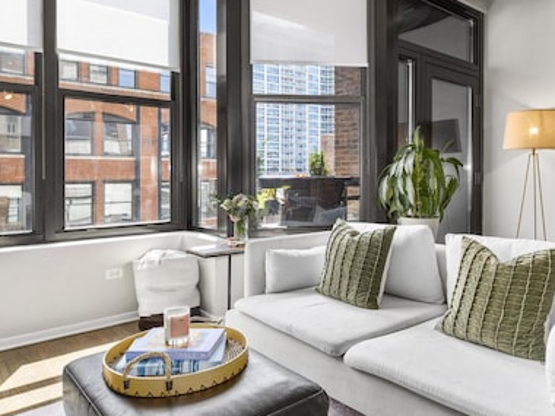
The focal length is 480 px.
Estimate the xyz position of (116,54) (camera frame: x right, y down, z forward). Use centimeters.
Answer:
(-130, -126, 394)

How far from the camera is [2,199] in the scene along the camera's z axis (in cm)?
367

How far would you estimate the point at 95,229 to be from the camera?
403cm

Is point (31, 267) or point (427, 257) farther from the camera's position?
point (31, 267)

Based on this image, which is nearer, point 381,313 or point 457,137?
point 381,313

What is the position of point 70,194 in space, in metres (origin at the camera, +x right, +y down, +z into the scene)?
(-1.60, -0.12, 3.93)

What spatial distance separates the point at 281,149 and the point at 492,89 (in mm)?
2508

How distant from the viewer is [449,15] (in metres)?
4.54

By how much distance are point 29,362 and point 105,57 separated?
7.41 feet

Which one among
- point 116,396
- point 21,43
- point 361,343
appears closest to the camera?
point 116,396

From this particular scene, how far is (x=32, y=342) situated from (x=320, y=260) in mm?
2068

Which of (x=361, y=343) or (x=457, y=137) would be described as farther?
(x=457, y=137)

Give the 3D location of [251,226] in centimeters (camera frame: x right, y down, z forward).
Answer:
(-19, 14, 396)

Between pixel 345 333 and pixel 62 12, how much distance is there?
3.18 m

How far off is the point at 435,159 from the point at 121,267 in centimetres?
260

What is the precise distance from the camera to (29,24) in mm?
3565

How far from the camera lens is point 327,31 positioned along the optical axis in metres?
3.83

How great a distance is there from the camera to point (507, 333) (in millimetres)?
1874

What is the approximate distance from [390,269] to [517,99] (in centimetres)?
294

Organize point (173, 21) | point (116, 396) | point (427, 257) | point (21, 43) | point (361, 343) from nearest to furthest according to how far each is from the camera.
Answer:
1. point (116, 396)
2. point (361, 343)
3. point (427, 257)
4. point (21, 43)
5. point (173, 21)

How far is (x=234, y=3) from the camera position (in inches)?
148

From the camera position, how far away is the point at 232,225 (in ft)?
12.9

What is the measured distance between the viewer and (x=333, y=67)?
3.95m
